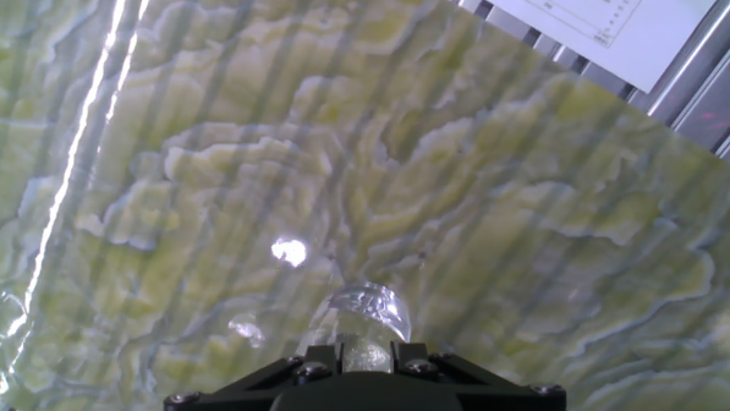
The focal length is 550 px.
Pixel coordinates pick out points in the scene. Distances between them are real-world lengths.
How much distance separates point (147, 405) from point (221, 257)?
20.8 centimetres

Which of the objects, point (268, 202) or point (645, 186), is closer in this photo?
point (645, 186)

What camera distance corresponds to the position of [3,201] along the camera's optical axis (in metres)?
0.525

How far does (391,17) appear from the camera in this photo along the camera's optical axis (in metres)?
0.403

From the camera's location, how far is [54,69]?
1.530 ft

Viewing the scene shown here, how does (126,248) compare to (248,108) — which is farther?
(126,248)

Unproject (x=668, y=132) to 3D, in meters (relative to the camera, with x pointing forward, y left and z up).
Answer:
(0.398, -0.220, 0.053)

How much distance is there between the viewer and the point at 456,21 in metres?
0.396

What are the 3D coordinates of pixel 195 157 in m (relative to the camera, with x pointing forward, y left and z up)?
(0.473, 0.144, 0.041)

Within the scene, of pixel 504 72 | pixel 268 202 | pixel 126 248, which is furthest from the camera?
pixel 126 248

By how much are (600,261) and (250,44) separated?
1.070 ft

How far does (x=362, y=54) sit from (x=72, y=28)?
23.7 centimetres

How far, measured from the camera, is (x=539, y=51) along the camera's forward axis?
1.291 ft

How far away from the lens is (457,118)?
1.380ft

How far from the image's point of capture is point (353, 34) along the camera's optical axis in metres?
0.412

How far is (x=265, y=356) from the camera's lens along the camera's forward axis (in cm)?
53.8

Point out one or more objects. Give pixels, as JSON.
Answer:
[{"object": "rod", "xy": [372, 314]}]

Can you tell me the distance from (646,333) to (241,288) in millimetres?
353
